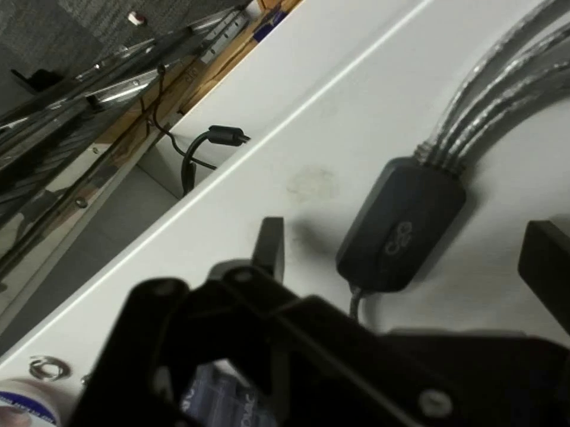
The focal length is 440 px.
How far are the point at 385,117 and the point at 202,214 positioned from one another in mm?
74

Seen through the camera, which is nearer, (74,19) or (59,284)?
(59,284)

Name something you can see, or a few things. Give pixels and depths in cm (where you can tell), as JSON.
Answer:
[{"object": "black cable", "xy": [430, 187]}, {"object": "bench", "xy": [358, 107], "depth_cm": 13.7}]

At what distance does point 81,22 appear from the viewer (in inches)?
56.63

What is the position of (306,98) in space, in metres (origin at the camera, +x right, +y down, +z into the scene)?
(0.007, -0.038, 0.141)

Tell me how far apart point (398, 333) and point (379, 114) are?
0.236ft

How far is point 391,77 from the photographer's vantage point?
5.20 inches

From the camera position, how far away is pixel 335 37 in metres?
0.429

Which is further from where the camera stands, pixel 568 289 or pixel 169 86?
pixel 169 86

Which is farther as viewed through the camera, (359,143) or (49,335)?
(49,335)

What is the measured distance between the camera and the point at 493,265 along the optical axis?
16.6 centimetres

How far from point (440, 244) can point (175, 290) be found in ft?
0.334

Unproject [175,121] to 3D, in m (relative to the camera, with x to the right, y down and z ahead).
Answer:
(-0.136, -0.114, 0.554)

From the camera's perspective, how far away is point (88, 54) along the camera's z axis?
1488 millimetres

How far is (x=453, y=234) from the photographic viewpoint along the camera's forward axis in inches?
6.30

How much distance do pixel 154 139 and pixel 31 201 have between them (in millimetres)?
198

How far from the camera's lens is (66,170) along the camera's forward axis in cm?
36.1

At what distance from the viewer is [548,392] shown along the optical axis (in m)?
0.074
